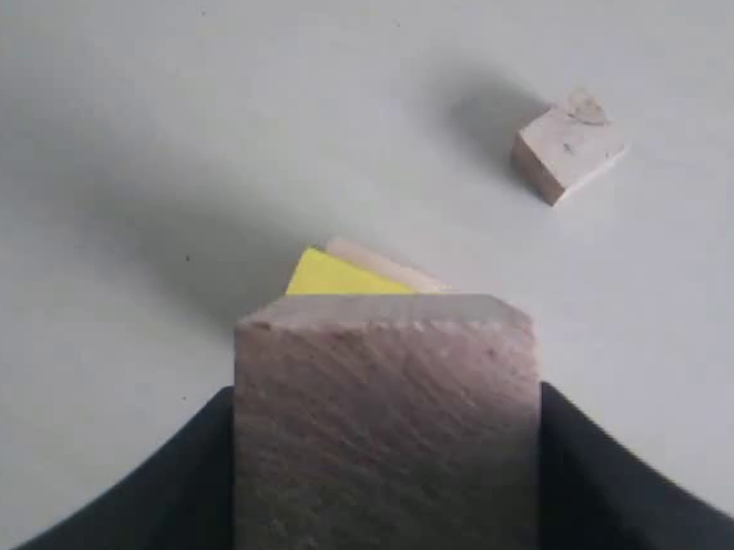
1. Say which is more distant from the camera: point (484, 399) or point (277, 199).
Options: point (484, 399) | point (277, 199)
point (277, 199)
2. Can you tell how far point (307, 348) is from the camera?
Options: 9.3 cm | 4.2 cm
9.3 cm
3. Is point (625, 239) nearer than 16 cm to the camera or not?
Options: No | Yes
No
4. Guess how far point (42, 57) is from the lens.
Options: 99.9 cm | 63.6 cm | 40.5 cm | 25.8 cm
40.5 cm
5. What's the depth to point (575, 376)?
Options: 23.1 cm | 33.5 cm
33.5 cm
6. Can you tell how far point (719, 88) is from the camera?
Options: 136.8 cm | 271.8 cm | 68.8 cm | 34.6 cm
34.6 cm
7. Estimate the distance that separates point (719, 88) and point (277, 199).
Options: 37.5 cm | 25.7 cm | 17.6 cm
25.7 cm
